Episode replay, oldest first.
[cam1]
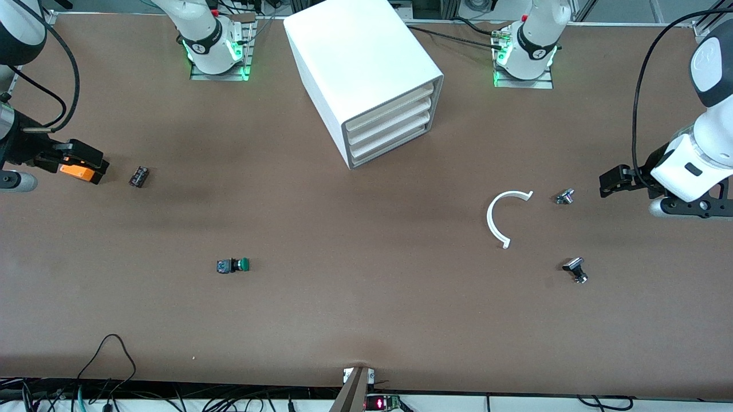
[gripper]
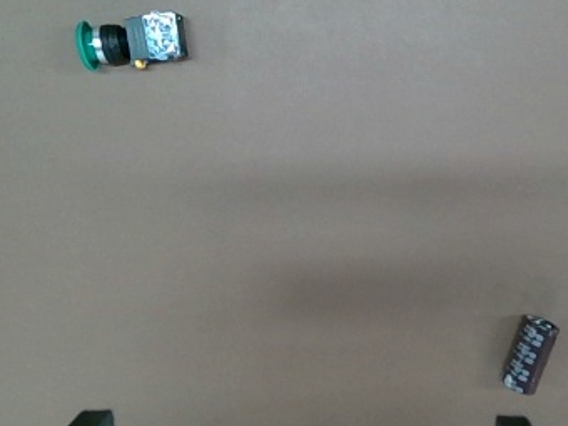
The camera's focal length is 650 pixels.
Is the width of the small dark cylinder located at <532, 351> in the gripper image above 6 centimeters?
No
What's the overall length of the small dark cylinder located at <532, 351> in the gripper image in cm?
6.5 centimeters
